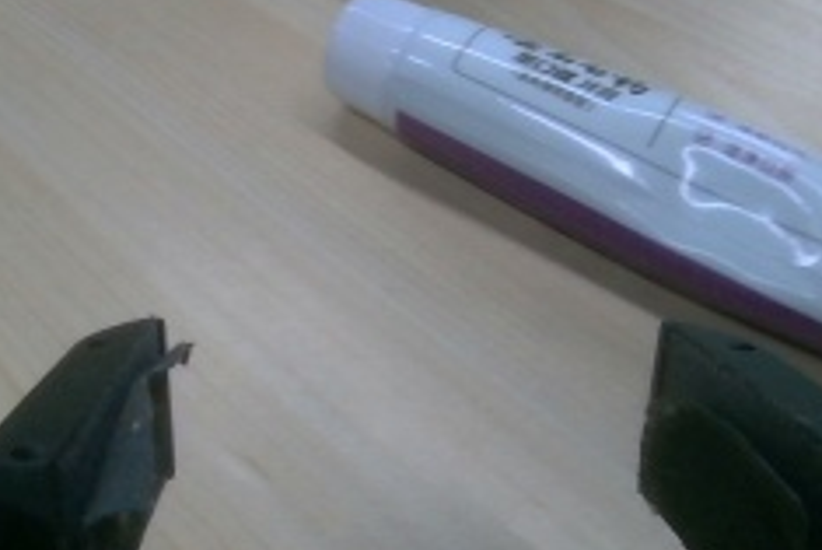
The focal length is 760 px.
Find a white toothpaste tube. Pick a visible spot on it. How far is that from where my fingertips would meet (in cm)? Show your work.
Where the fingertips would meet: at (398, 359), depth: about 11.2 cm
White toothpaste tube: at (708, 201), depth: about 14.9 cm
Forward = object depth - fingertip depth = 14.9 - 11.2 = 3.7 cm
Right of the fingertips: about 6.4 cm
Down from the fingertips: about -2.9 cm
Total distance = sqrt(forward^2 + right^2 + down^2) = sqrt(3.7^2 + 6.4^2 + (-2.9)^2) = 7.9 cm
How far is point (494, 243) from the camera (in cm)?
17.5
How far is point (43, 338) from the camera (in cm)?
16.6
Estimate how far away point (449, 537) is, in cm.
14.1
